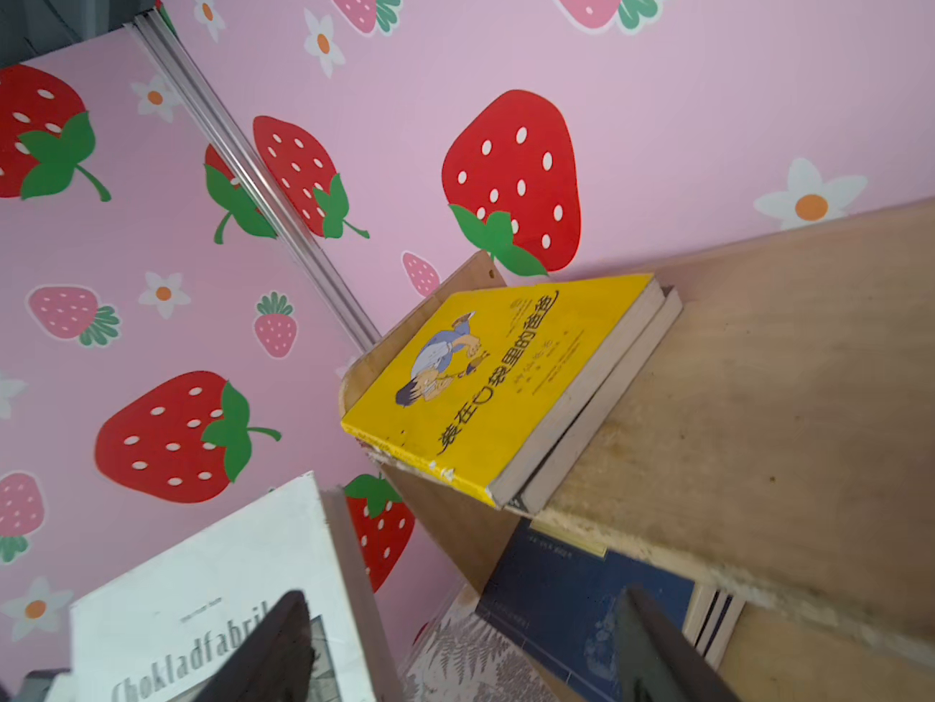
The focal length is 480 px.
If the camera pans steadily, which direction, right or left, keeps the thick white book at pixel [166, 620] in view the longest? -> Left.
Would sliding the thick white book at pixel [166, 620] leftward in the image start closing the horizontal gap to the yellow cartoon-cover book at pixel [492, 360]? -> No.
